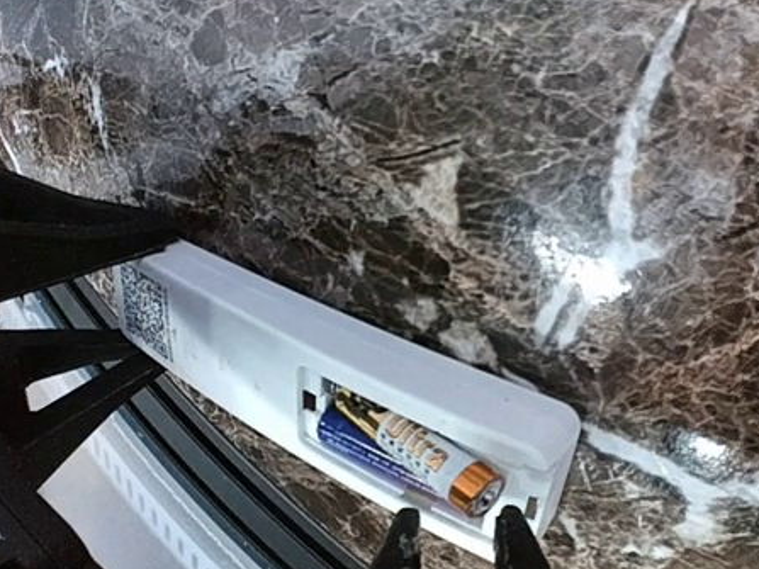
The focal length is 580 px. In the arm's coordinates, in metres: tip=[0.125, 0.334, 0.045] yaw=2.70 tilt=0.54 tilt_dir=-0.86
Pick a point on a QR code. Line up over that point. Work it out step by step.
QR code: pixel (145, 306)
Going straight down, the gripper lands at: (500, 481)
Offset right in the image ≈ -0.115 m
Offset up in the image ≈ 0.016 m
Image right, in the arm's axes = (cos(yaw), sin(yaw)) = (cos(2.70), sin(2.70)) = (-0.904, 0.427)
Image up, in the arm's axes = (-sin(yaw), cos(yaw)) = (-0.427, -0.904)
Move = offset right × image right + offset up × image up = -0.115 × (-0.904, 0.427) + 0.016 × (-0.427, -0.904) = (0.097, -0.064) m
Goal = tip + move = (0.125, 0.334) + (0.097, -0.064) = (0.222, 0.270) m
Length of the move = √(0.097² + (-0.064)²) = 0.116 m
Lined up before the move (within 0.02 m)? 0.116 ≥ 0.02, so no
